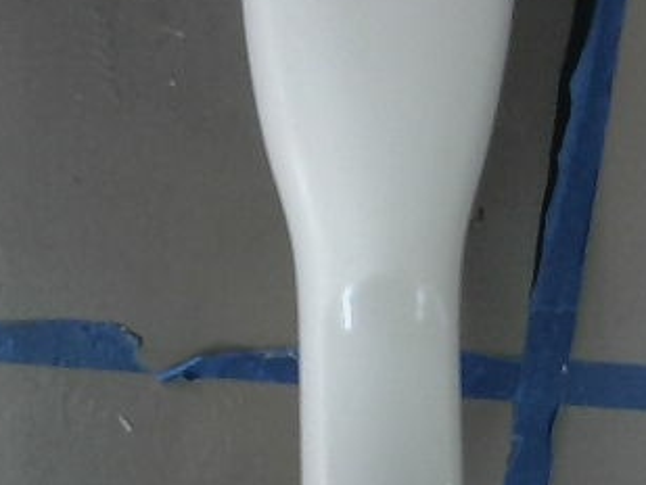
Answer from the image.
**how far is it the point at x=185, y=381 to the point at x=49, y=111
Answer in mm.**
59 mm

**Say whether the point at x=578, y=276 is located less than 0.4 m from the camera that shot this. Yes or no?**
yes

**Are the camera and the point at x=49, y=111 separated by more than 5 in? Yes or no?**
yes

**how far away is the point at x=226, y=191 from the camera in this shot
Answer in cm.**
19.1 cm

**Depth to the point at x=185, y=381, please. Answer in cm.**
19.6 cm

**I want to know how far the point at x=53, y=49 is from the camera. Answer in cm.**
18.5 cm

